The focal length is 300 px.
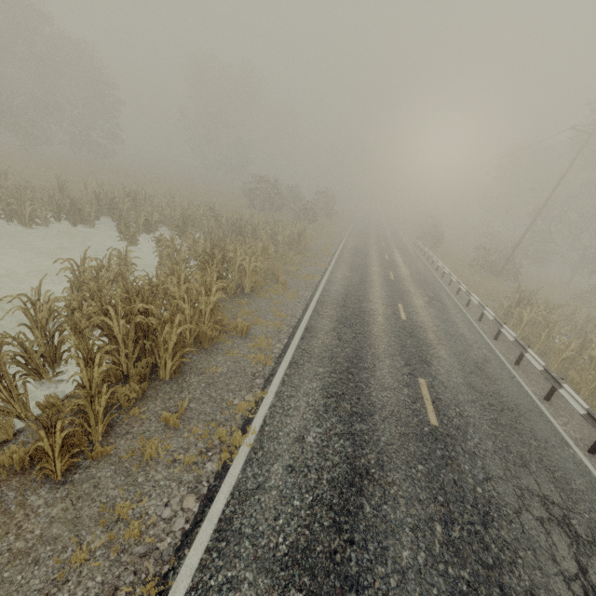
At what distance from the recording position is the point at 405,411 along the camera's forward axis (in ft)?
22.3

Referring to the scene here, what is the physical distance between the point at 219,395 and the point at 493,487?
5464 mm

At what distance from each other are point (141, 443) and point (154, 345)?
189 centimetres

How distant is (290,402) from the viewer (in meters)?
6.34

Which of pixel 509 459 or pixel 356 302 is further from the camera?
pixel 356 302

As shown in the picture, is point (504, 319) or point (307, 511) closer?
point (307, 511)

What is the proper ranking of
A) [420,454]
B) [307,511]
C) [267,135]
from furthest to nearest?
1. [267,135]
2. [420,454]
3. [307,511]

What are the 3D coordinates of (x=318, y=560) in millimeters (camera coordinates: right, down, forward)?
(255, 3340, 3797)

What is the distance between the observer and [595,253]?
88.5ft

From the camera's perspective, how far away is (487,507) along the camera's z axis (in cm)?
498

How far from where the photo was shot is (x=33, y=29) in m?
24.8

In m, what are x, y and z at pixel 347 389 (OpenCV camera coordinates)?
(1.19, 2.18, 7.09)

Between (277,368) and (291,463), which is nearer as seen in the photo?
(291,463)

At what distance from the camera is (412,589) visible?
3.71 meters

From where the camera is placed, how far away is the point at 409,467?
17.7ft

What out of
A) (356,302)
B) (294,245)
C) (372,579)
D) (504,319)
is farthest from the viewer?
(294,245)

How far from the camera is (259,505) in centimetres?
429

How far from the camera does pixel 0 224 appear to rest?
1354 centimetres

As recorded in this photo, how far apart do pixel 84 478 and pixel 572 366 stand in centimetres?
1514

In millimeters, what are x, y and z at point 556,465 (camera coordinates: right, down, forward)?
(5542, 3585, 6391)
